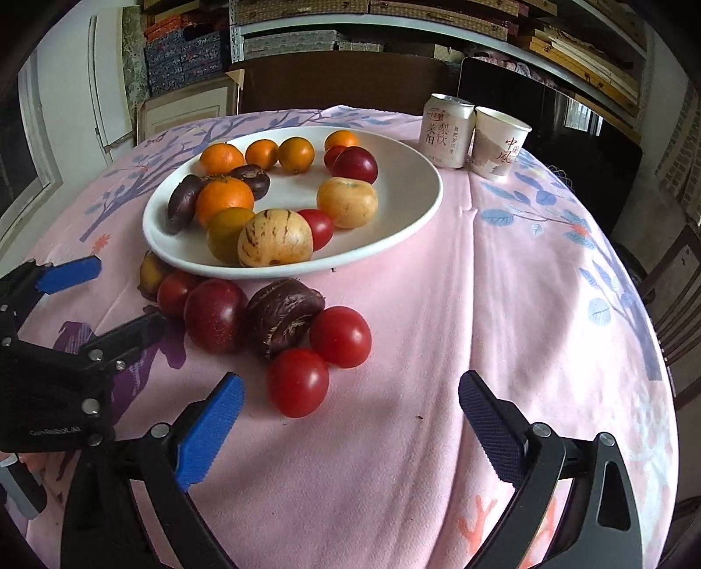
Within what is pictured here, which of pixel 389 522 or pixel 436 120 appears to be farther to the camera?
pixel 436 120

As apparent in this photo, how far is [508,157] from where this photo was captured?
250mm

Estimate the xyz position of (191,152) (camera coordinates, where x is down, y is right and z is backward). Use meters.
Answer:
(-0.227, -0.250, -0.320)

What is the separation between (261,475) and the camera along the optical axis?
0.324 ft

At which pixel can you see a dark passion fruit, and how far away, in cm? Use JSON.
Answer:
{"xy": [282, 316], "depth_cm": 11.6}

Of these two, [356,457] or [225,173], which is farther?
[225,173]

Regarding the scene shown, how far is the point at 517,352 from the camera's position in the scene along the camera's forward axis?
13.7cm

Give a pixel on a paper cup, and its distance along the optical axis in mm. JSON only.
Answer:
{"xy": [499, 144], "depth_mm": 239}

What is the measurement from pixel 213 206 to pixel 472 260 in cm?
19.0

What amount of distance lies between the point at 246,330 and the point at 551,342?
183 mm

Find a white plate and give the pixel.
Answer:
(408, 219)

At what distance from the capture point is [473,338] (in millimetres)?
146

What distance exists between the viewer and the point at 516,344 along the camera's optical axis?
14.1 centimetres

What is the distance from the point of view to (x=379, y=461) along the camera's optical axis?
0.344 feet

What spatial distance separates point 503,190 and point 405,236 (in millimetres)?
207

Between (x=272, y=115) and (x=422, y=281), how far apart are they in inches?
17.56

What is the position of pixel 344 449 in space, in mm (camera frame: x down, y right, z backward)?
(69, -4, -109)

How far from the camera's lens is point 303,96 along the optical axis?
83.9 cm

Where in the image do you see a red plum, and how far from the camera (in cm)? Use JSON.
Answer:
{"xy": [215, 314], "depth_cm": 11.7}

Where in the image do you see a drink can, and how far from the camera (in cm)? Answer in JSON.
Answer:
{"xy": [446, 131], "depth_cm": 25.2}

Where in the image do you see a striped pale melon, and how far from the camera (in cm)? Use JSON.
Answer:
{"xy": [274, 239], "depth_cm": 12.2}

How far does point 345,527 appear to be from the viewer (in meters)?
0.09

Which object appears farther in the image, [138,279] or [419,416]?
[138,279]
